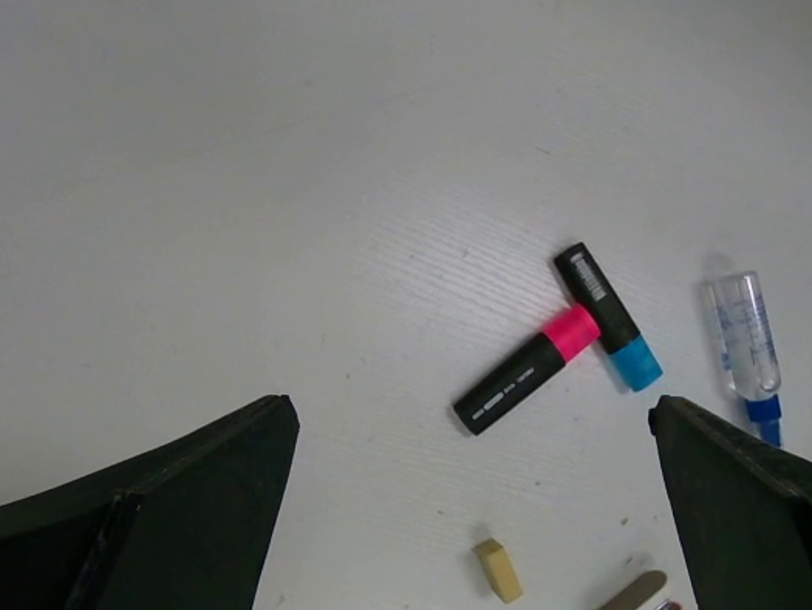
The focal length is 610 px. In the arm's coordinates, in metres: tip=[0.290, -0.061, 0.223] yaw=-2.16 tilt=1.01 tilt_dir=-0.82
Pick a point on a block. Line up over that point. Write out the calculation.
Block: pixel (491, 555)
Going straight down, the gripper lands at: (360, 400)
Gap right in the image ≈ 0.073 m
Gap up in the image ≈ -0.092 m
Image right, in the arm's axes = (cos(yaw), sin(yaw)) = (cos(-2.16), sin(-2.16)) = (-0.556, -0.831)
Image up, in the arm's axes = (-sin(yaw), cos(yaw)) = (0.831, -0.556)
Move = gap right × image right + gap up × image up = 0.073 × (-0.556, -0.831) + (-0.092) × (0.831, -0.556) = (-0.117, -0.010) m
New position = tip + move = (0.290, -0.061) + (-0.117, -0.010) = (0.173, -0.071) m
Length of the move = √((-0.117)² + (-0.010)²) = 0.117 m
Lined up before the move (within 0.02 m)? 0.117 ≥ 0.02, so no
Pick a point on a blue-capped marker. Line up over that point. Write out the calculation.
Blue-capped marker: pixel (583, 279)
Going straight down, the gripper lands at: (360, 400)
Gap right in the image ≈ 0.138 m
Gap up in the image ≈ 0.076 m
Image right, in the arm's axes = (cos(yaw), sin(yaw)) = (cos(-2.16), sin(-2.16)) = (-0.556, -0.831)
Image up, in the arm's axes = (-sin(yaw), cos(yaw)) = (0.831, -0.556)
Move = gap right × image right + gap up × image up = 0.138 × (-0.556, -0.831) + 0.076 × (0.831, -0.556) = (-0.014, -0.157) m
New position = tip + move = (0.290, -0.061) + (-0.014, -0.157) = (0.276, -0.218) m
Length of the move = √((-0.014)² + (-0.157)²) = 0.158 m
Lined up before the move (within 0.02 m)? 0.158 ≥ 0.02, so no
